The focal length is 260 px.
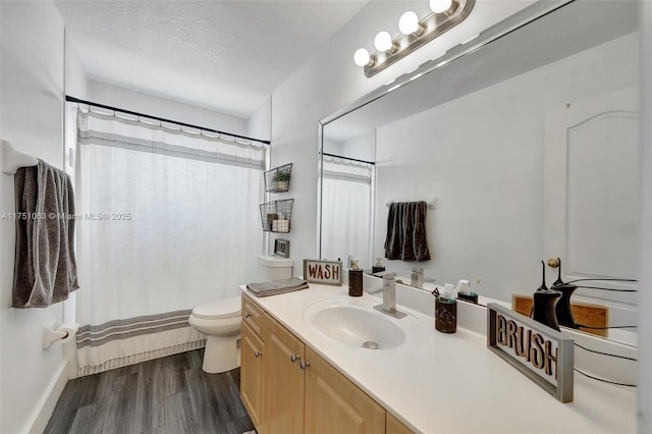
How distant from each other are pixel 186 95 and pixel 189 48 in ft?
2.54

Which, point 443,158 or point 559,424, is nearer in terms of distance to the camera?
point 559,424

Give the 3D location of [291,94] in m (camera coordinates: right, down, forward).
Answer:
(-0.29, -1.03, 2.20)

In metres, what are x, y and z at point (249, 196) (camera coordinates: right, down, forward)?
(-0.76, -0.21, 2.58)

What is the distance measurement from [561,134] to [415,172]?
54cm

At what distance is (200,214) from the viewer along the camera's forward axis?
2.36 metres

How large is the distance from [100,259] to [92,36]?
1.55 meters

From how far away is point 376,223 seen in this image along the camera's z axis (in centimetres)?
145

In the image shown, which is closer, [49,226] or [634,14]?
[634,14]

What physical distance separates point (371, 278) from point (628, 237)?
98 centimetres

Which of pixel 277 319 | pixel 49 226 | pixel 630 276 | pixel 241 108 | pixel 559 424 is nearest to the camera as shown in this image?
pixel 559 424

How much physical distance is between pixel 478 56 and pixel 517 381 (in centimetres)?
110

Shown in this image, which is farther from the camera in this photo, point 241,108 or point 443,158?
point 241,108

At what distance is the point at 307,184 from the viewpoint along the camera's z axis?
197cm

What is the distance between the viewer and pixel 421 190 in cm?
123

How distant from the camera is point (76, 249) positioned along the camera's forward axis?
6.17ft

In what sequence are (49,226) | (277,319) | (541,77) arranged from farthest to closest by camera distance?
(49,226) → (277,319) → (541,77)

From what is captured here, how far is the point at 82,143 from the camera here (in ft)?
6.24

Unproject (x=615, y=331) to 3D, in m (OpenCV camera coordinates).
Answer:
(0.77, 0.31, 0.70)

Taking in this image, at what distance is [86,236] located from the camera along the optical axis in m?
1.92

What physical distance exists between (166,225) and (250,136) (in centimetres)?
137

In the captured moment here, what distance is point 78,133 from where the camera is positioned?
6.22ft

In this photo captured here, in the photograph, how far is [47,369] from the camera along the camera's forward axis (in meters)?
1.54
